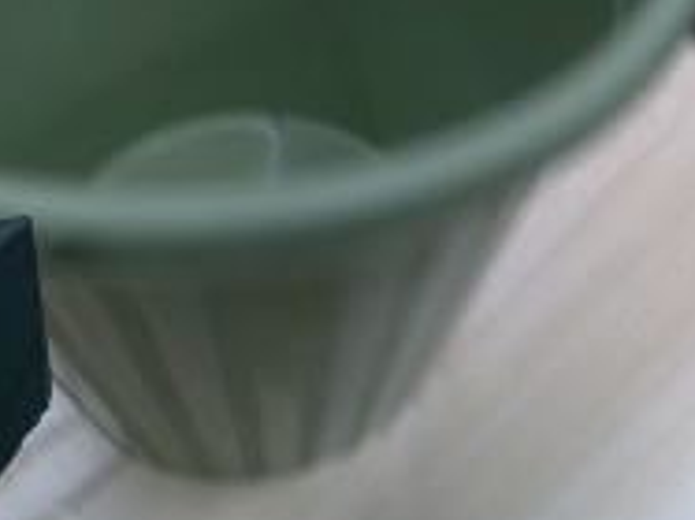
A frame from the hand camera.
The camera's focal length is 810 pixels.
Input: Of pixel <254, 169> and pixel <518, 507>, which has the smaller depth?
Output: pixel <518, 507>
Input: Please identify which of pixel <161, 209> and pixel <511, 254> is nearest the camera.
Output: pixel <161, 209>
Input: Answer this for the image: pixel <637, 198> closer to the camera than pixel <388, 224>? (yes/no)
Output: no
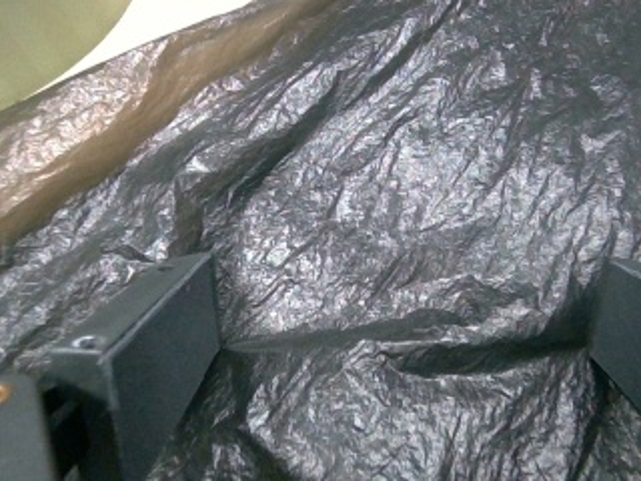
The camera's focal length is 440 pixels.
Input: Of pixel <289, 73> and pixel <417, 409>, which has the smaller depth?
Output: pixel <417, 409>
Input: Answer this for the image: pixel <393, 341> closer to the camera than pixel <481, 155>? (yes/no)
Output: yes
